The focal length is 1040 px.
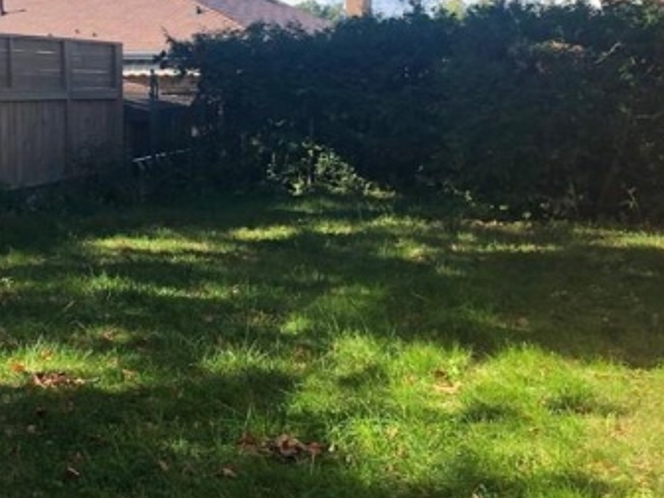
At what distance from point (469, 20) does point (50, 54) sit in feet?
17.6

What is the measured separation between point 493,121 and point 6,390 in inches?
334

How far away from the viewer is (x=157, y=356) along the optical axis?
19.0ft

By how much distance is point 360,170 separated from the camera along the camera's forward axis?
14.5 metres

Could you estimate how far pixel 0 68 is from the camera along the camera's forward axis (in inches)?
480

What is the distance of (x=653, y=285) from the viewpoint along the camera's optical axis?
8.51 metres

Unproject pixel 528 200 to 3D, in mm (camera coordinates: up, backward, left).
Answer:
(572, -12604, -2261)

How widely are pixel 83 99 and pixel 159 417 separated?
33.4 feet

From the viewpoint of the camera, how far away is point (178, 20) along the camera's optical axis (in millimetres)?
30069

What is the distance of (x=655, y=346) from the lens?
21.0 ft

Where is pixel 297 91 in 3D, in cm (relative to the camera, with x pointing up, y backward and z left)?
(220, -1460, 50)

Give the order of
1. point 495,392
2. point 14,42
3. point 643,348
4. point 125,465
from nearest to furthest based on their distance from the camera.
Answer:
point 125,465 < point 495,392 < point 643,348 < point 14,42

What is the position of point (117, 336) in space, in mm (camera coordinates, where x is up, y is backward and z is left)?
(-532, -6189, 1295)

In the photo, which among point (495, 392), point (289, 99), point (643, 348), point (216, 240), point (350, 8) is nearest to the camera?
point (495, 392)

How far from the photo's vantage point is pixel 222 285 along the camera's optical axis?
7895mm

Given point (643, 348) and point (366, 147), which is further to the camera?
point (366, 147)

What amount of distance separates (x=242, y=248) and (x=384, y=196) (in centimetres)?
454

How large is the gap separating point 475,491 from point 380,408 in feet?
3.28

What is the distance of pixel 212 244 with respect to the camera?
10.1 metres

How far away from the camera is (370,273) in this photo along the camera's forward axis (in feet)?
27.9

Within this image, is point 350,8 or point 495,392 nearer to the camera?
point 495,392

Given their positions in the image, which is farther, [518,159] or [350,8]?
[350,8]

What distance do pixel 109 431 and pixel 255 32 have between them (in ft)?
37.8
